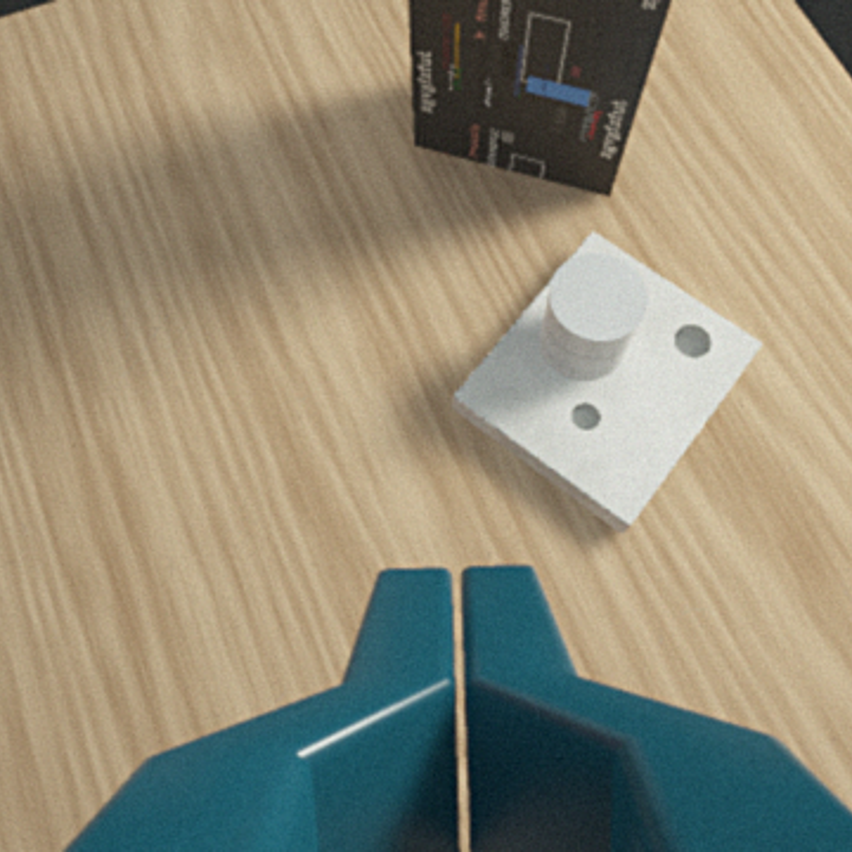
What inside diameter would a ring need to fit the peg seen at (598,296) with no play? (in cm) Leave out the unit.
3.2

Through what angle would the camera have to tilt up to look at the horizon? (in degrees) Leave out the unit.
70

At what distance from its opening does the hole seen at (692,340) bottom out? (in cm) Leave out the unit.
0.8

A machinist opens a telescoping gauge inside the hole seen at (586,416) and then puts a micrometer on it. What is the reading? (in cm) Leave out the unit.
1.1

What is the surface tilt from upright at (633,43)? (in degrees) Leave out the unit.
0

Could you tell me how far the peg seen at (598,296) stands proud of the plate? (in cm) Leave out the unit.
3.4

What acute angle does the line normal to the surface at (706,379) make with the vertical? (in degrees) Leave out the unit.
0

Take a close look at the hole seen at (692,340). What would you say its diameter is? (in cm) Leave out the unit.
1.4

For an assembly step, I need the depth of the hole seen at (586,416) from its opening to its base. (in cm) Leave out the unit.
0.6

